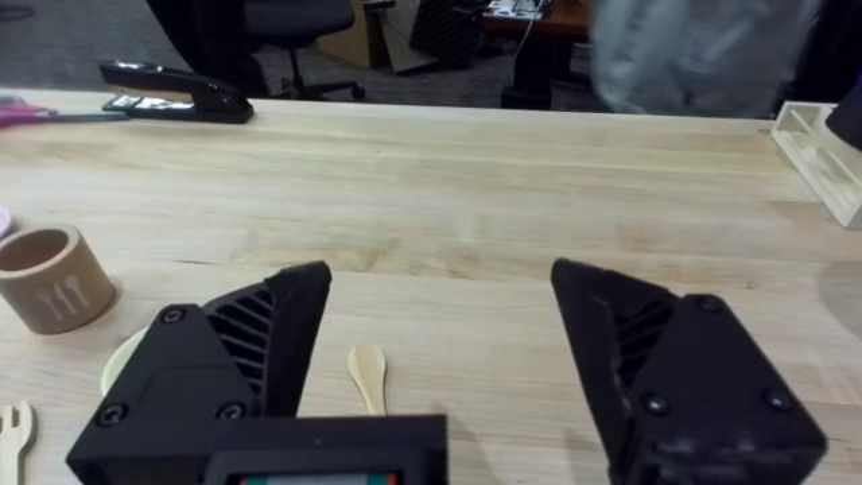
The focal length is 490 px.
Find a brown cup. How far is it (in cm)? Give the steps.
Location: (55, 283)
Opposite edges: (20, 232), (78, 325)
Apparent span = √((78 − 20)² + (325 − 232)²) = 110 px
Actual span ≈ 7.8 cm
Distance from the camera = focal length × actual span ÷ apparent span = 490 × 7.8 ÷ 110 = 34.7 cm
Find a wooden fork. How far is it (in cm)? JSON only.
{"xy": [22, 438], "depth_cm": 29.7}
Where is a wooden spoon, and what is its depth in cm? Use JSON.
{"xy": [367, 359], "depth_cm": 34.0}
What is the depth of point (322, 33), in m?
2.009
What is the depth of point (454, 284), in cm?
39.9
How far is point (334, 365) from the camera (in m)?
0.340
